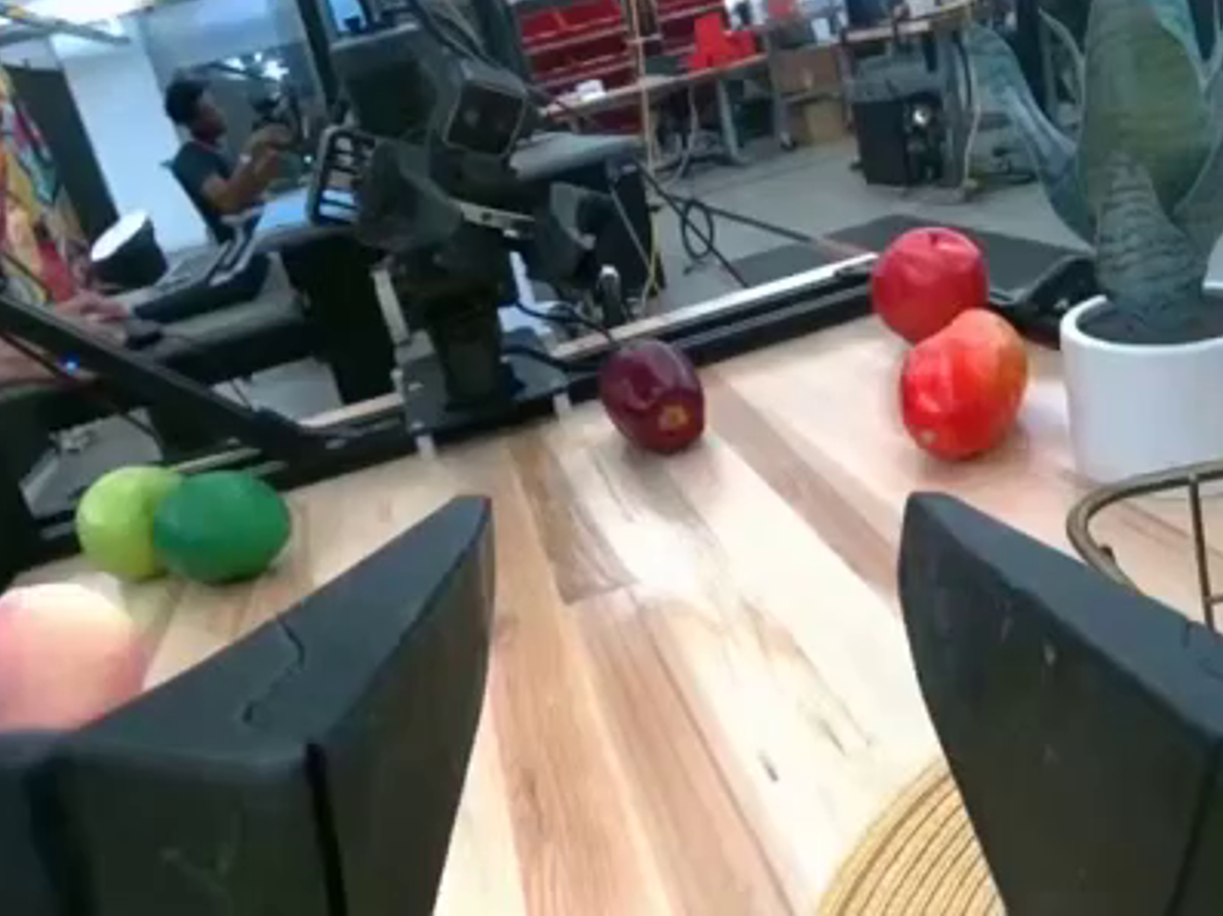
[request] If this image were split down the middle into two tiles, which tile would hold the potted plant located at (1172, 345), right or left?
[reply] Right
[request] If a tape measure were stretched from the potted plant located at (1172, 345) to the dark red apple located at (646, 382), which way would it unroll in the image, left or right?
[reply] Left
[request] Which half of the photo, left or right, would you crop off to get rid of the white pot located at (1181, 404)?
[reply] Right
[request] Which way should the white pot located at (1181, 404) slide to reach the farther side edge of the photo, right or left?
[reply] Left
